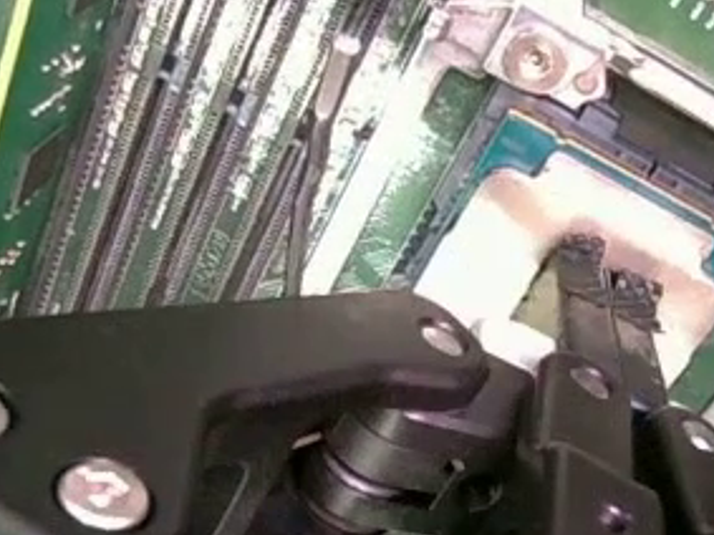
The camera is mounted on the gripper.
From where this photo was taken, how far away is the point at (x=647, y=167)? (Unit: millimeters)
About 144 millimetres
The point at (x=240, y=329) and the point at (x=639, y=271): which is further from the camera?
The point at (x=639, y=271)
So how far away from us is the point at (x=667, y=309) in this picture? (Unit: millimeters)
About 151 millimetres
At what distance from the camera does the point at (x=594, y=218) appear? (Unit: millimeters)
About 145 millimetres
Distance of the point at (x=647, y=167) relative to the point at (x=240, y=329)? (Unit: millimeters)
About 73 millimetres
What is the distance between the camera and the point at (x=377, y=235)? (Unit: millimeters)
About 159 millimetres
